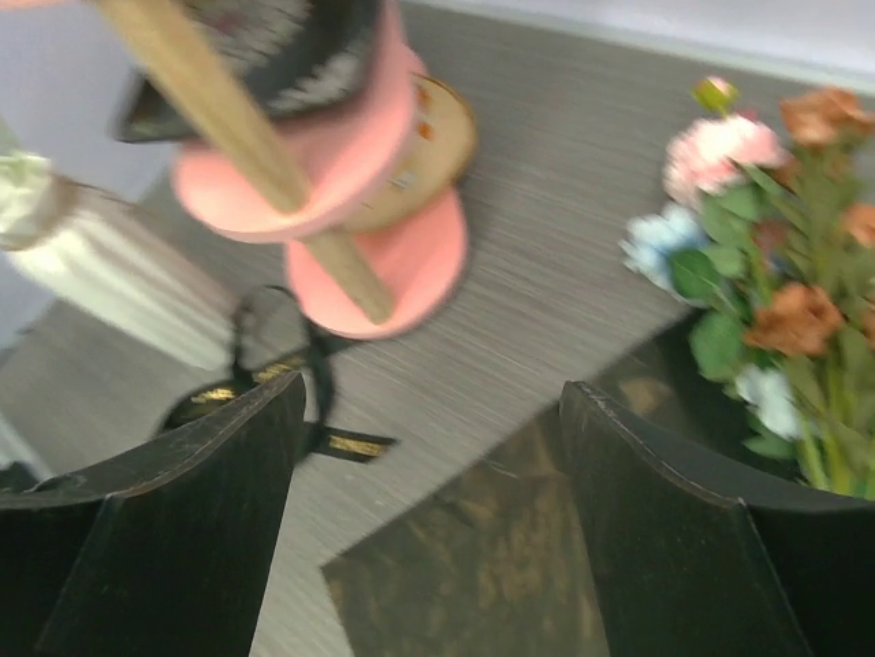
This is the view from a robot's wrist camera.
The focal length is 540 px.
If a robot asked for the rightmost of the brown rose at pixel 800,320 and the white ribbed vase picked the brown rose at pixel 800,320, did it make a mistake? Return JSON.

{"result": "no"}

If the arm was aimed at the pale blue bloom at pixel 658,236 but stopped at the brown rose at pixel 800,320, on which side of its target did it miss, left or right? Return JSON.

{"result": "right"}

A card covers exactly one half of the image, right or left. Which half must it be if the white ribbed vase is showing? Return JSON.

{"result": "right"}

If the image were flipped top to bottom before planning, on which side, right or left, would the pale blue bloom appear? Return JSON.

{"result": "right"}

